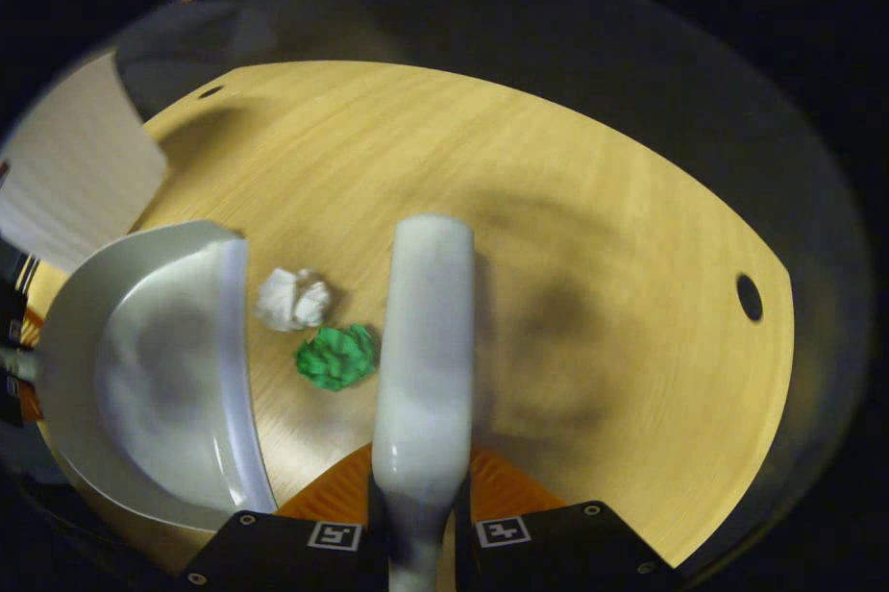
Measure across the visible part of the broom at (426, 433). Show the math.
True size ≈ 3.3 cm
Opposite edges: (374, 430), (471, 437)
Size in the image = sqrt((471 - 374)^2 + (437 - 430)^2) = 97 px
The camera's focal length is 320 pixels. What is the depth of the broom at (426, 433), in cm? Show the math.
Distance = focal length * true size / size in the image = 320 * 3.3 / 97 = 10.9 cm
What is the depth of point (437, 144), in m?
0.186
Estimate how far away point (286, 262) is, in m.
0.174
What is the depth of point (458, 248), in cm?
11.4
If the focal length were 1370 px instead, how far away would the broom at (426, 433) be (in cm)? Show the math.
Distance = focal length * true size / size in the image = 1370 * 3.3 / 97 = 46.6 cm
